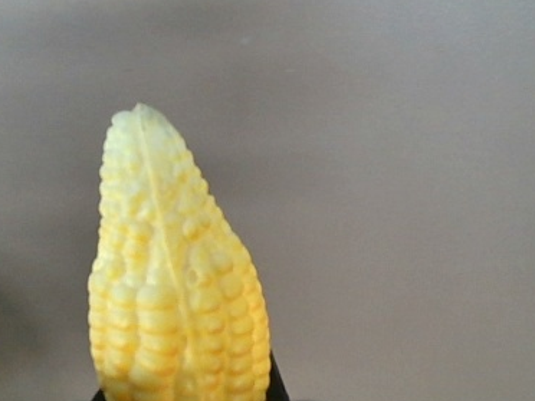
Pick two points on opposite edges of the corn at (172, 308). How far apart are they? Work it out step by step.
True size ≈ 3.9 cm
Edge pixels: (89, 308), (265, 308)
Apparent size = 265 − 89 = 176 px
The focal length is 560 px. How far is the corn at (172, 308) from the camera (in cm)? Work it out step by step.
Distance = focal length × true size ÷ apparent size = 560 × 3.9 ÷ 176 = 12.4 cm
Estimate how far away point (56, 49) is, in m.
0.37
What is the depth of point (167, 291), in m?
0.11
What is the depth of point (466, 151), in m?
0.35
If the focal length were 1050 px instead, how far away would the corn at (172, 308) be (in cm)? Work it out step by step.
Distance = focal length × true size ÷ apparent size = 1050 × 3.9 ÷ 176 = 23.3 cm
